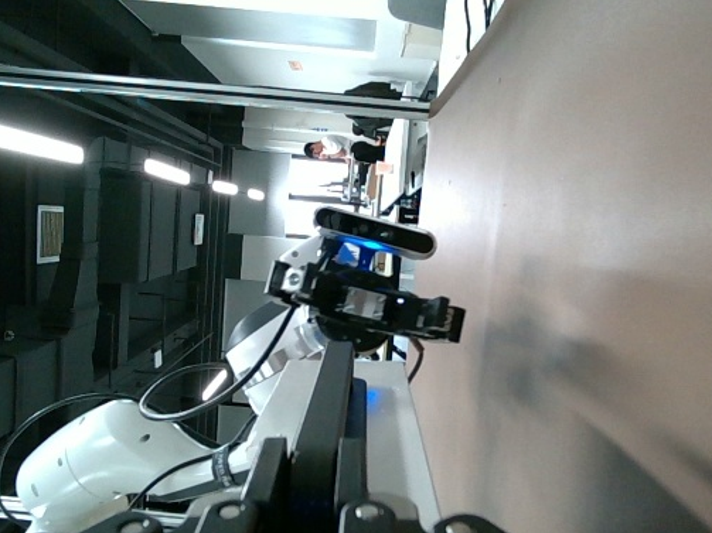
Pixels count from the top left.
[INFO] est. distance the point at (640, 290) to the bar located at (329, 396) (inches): 8.6
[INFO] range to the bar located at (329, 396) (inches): 7.4
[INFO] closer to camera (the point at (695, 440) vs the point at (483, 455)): point at (695, 440)
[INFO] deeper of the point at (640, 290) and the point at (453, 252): point at (453, 252)
